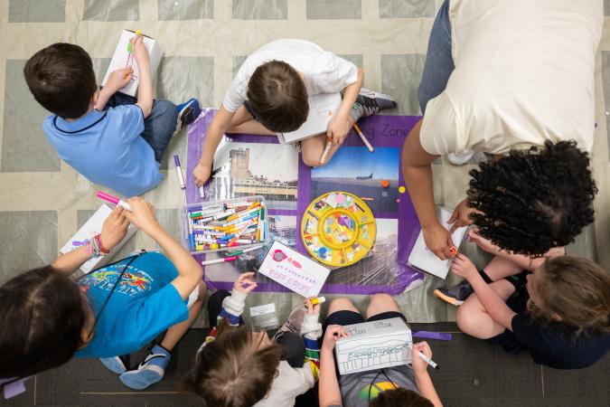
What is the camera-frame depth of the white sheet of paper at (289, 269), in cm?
152.5
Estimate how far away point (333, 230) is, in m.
1.53
